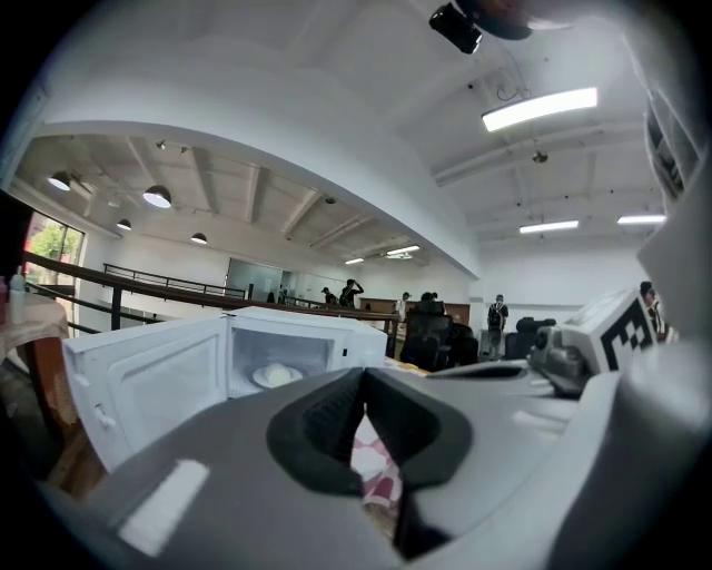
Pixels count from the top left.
<question>Could you check which is nearer to the camera, the spot at (336, 168) or the spot at (270, 161)?</question>
<answer>The spot at (270, 161)</answer>
<question>Tell me the distance from the viewpoint to the spot at (468, 285). A rough figure will do.</question>
<answer>4.3 m</answer>
<question>For this image, determine the depth of the spot at (426, 262). A rough figure will do.</question>
<answer>5.0 m</answer>
<question>When you look at this picture and think about how far things are from the camera, which would you say is nearer, the spot at (283, 333) or the spot at (356, 262)?</question>
<answer>The spot at (283, 333)</answer>
<question>Where along the depth axis is the spot at (483, 345), counting from the camera? A rough figure will do.</question>
<answer>3.7 m</answer>
<question>how far apart the spot at (270, 161) and the spot at (483, 345)
A rough figure will do.</question>
<answer>5.5 m</answer>
